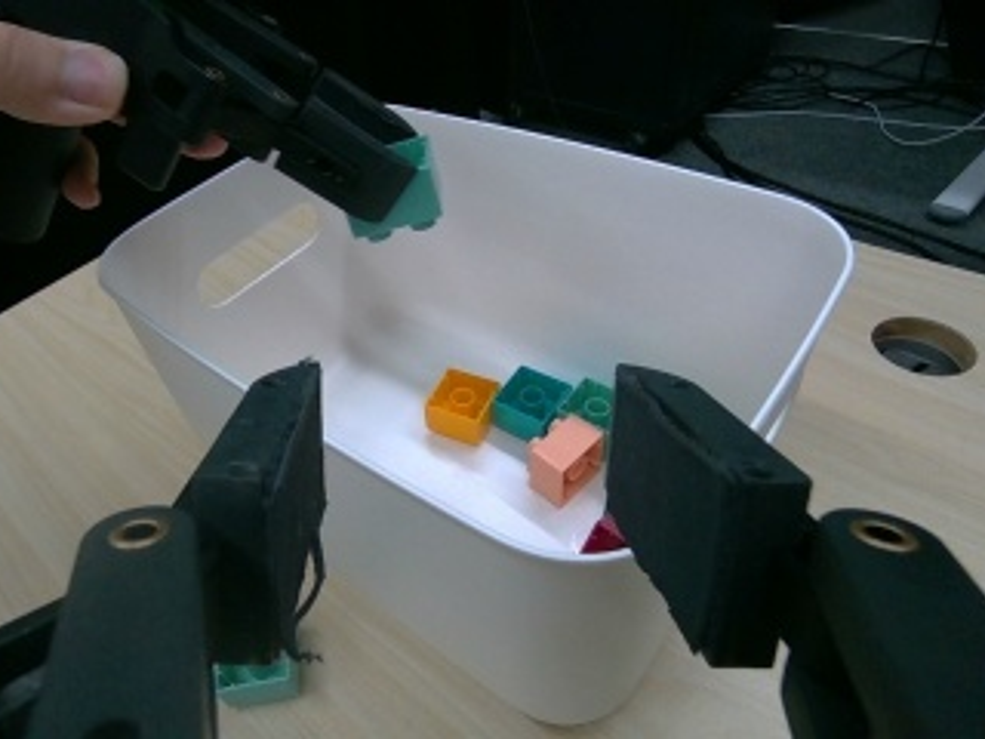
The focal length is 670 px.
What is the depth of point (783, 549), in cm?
7.0
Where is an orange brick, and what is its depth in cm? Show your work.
Location: (463, 404)
Opposite edges: (451, 438), (470, 373)
Span in pixels = sqrt((470 - 451)^2 + (438 - 373)^2) = 68 px
True span ≈ 3.7 cm
Distance = focal length * true span / span in pixels = 670 * 3.7 / 68 = 36.5 cm
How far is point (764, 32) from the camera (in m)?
1.962
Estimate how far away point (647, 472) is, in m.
0.087
